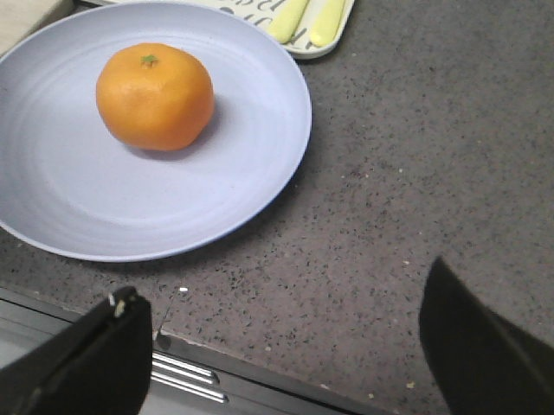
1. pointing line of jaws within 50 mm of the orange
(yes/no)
no
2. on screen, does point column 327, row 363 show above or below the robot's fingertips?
below
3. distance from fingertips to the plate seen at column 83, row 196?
210 mm
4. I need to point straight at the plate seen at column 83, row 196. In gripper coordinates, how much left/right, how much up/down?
left by 129 mm, down by 27 mm
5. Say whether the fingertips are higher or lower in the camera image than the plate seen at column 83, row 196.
lower
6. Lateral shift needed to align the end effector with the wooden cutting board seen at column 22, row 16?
left by 213 mm
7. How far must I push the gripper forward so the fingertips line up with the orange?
162 mm
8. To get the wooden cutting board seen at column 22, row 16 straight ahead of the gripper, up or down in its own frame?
up
